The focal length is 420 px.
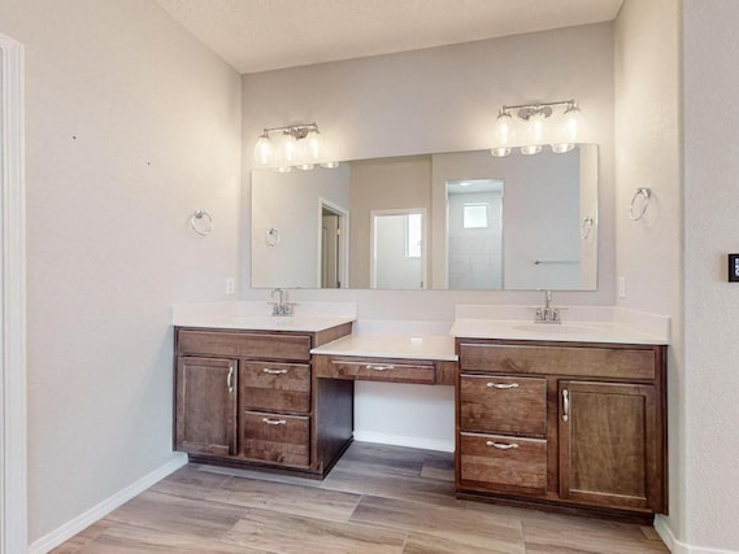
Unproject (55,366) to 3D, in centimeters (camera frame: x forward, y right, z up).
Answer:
(173, -133, -38)

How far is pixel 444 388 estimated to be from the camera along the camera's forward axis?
2700 millimetres

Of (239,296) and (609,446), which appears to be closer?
(609,446)

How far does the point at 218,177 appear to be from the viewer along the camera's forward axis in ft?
9.27

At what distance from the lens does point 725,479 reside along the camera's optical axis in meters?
1.65

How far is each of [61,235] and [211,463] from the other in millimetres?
1527

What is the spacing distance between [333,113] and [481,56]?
1018 millimetres

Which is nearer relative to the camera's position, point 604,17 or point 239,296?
point 604,17

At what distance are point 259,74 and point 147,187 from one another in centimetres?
132

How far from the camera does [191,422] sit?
2396 mm

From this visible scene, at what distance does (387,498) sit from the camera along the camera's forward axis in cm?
213

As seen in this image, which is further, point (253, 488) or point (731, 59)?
point (253, 488)

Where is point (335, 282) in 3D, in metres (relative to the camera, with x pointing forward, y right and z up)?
(2.87, -0.23, -0.04)

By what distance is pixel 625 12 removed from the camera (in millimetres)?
2278

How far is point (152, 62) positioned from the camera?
2.25 meters

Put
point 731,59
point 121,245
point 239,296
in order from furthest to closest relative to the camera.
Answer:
point 239,296, point 121,245, point 731,59

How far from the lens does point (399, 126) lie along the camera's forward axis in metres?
2.78

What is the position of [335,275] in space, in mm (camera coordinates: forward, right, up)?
(2866, -234, 9)

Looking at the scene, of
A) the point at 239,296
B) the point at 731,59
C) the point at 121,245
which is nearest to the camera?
the point at 731,59

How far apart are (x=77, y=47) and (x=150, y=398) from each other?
175 cm

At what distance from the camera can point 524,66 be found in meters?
2.57

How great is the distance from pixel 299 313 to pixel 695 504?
2.27 m

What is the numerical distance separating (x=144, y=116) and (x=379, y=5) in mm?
1414
